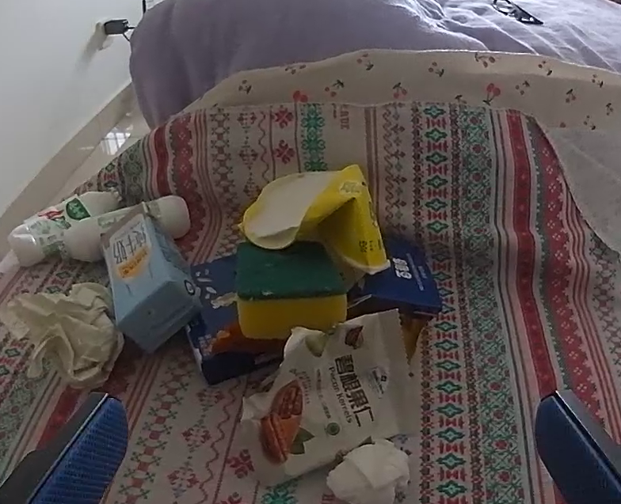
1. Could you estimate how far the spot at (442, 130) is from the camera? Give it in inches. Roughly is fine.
Depth: 14 inches.
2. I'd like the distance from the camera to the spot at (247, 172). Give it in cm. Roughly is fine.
Approximately 39 centimeters.
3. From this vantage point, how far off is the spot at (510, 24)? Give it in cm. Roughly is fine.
I'd estimate 48 centimeters.
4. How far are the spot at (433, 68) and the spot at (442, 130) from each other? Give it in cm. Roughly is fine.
5 centimeters
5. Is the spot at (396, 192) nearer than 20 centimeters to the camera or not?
no
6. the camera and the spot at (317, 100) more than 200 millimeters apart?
yes
